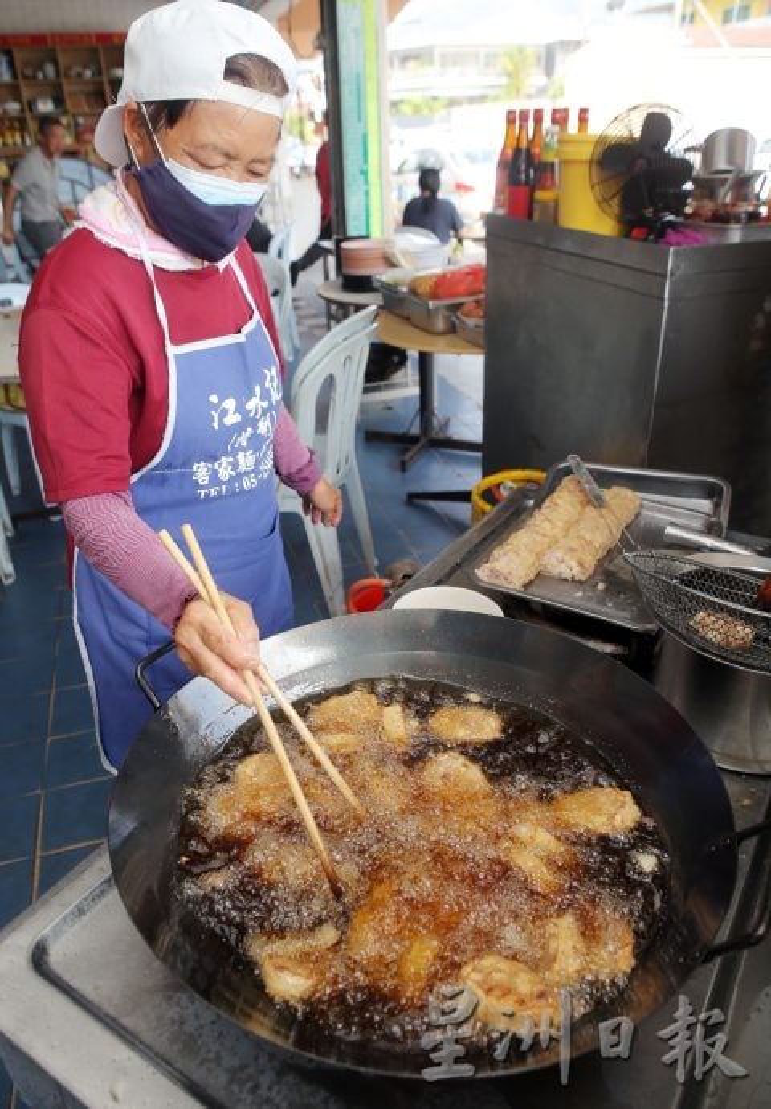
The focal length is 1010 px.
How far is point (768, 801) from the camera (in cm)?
106.2
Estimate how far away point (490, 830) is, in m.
0.99
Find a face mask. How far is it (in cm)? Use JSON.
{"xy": [193, 211], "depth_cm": 119.2}
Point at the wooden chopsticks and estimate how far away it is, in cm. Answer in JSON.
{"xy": [259, 704], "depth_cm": 95.0}
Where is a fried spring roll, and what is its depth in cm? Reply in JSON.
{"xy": [535, 537], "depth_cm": 135.8}
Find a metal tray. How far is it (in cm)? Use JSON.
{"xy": [644, 531], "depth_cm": 144.2}
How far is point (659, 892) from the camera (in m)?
0.92
